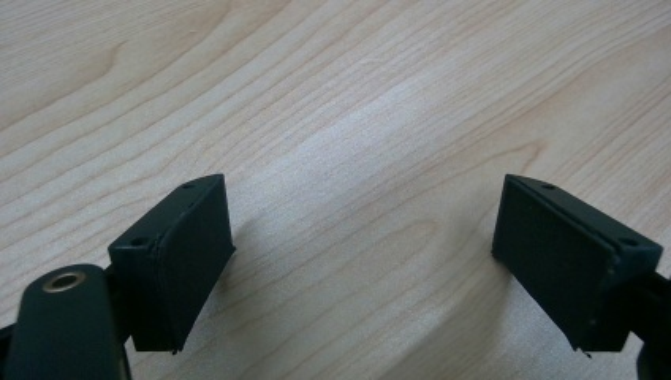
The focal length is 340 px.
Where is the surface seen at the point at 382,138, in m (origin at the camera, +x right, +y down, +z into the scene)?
(0.016, -0.018, 0.117)

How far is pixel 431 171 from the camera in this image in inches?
4.41

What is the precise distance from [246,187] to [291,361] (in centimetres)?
5.3

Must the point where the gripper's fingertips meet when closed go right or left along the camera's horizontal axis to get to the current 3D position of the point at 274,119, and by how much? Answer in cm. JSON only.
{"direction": "left", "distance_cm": 3.1}

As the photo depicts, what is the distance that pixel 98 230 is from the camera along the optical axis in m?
0.103

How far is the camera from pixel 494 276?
0.319 feet

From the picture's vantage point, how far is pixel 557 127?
0.394 ft

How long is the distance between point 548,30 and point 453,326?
0.128 meters

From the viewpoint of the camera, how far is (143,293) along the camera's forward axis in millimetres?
63

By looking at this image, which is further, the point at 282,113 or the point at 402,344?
the point at 282,113

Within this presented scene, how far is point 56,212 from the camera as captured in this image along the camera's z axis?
0.105 meters

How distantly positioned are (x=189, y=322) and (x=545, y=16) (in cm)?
17.4

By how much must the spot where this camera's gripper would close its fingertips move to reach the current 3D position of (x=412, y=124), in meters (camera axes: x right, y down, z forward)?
(0.017, -0.031, 0.007)

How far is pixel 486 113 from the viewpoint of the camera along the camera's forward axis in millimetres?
123

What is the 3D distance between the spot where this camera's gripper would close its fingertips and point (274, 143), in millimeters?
38

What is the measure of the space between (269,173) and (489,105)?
8.2 cm

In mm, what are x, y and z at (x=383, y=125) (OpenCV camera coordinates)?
(17, -22, 120)

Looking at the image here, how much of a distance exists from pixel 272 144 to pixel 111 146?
5.5 centimetres

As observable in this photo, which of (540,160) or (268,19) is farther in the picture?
(268,19)

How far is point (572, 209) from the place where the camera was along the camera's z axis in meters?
0.068

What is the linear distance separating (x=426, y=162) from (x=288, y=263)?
0.180 ft

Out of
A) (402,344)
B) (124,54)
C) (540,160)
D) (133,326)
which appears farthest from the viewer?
(124,54)

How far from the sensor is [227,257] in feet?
0.307

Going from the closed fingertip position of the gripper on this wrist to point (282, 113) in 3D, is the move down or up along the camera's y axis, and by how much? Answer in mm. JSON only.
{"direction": "up", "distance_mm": 35}

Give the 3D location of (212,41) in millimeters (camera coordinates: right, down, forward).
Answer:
(-50, -60, 138)

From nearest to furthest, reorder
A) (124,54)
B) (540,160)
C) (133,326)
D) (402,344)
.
1. (133,326)
2. (402,344)
3. (540,160)
4. (124,54)

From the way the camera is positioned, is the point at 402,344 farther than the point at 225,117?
No
